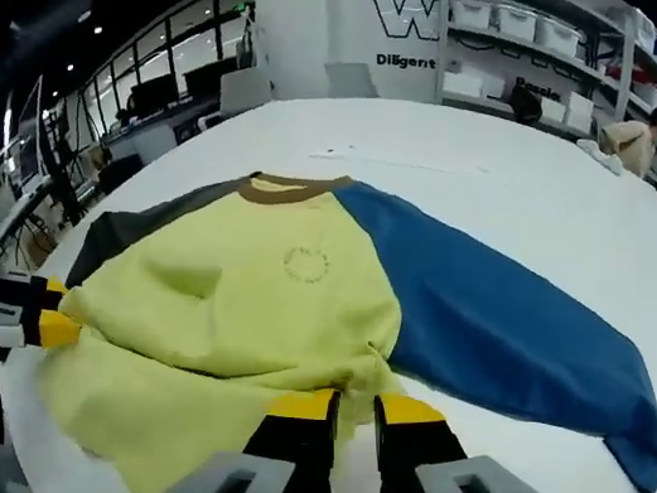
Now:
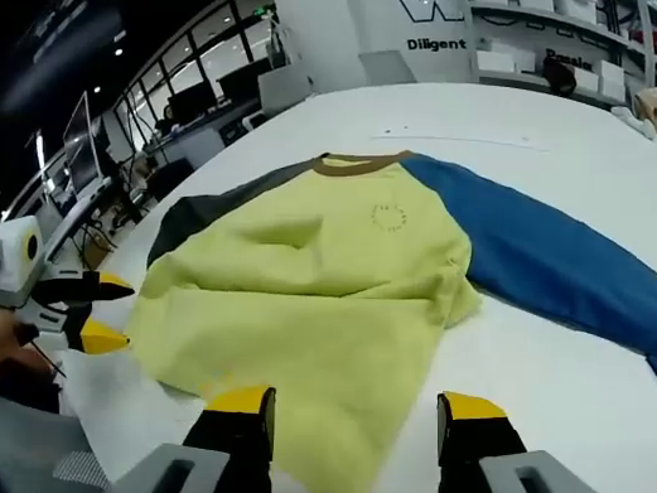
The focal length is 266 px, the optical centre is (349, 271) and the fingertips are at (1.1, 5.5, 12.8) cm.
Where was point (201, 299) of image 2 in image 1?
[100, 353]
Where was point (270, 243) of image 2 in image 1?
[173, 287]
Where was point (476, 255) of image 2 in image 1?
[405, 327]
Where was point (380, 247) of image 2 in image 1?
[290, 308]
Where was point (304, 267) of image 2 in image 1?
[199, 331]
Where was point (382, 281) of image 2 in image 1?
[284, 365]
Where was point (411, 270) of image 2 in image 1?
[322, 347]
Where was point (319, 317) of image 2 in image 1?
[212, 403]
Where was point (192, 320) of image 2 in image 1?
[92, 380]
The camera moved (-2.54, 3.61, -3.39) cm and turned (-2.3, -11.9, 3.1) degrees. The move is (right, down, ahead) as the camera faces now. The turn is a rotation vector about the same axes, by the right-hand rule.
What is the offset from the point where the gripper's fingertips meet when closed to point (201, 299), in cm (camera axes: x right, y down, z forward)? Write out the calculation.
Same point in image 1: (100, 353)
Lens distortion: too large to triangulate
Depth by eye ≈ 18.8 cm
Right of the camera ≈ -11.8 cm
Down from the camera ≈ 2.2 cm
From the fingertips = (right, down, depth) - fingertips = (-11.8, 2.2, 18.8) - (1.1, 5.5, 12.8) = (-12.9, -3.3, 6.0) cm
Between the fingers? no
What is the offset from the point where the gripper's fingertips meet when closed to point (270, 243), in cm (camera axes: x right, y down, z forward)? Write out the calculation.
Same point in image 1: (173, 287)
Lens distortion: too large to triangulate
Depth by eye ≈ 23.7 cm
Right of the camera ≈ -7.3 cm
Down from the camera ≈ -2.6 cm
From the fingertips = (right, down, depth) - fingertips = (-7.3, -2.6, 23.7) - (1.1, 5.5, 12.8) = (-8.4, -8.1, 10.9) cm
Between the fingers? no
